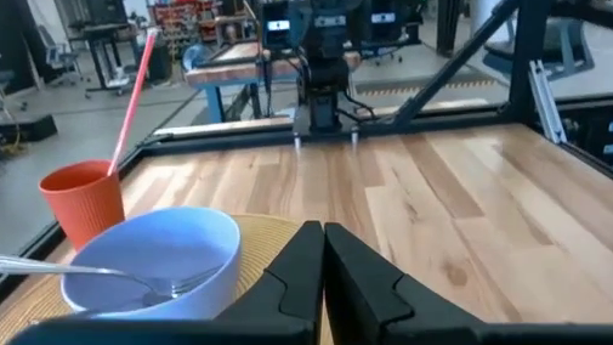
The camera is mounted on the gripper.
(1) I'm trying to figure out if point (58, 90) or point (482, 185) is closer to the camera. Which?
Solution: point (482, 185)
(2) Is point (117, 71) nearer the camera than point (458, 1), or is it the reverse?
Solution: point (458, 1)
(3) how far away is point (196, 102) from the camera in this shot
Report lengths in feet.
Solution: 14.8 ft
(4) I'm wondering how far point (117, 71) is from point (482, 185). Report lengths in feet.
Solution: 18.5 ft
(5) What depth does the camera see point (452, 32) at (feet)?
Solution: 14.5 ft
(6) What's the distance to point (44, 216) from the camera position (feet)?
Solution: 8.2 ft
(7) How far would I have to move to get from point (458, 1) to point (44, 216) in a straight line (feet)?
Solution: 14.2 ft
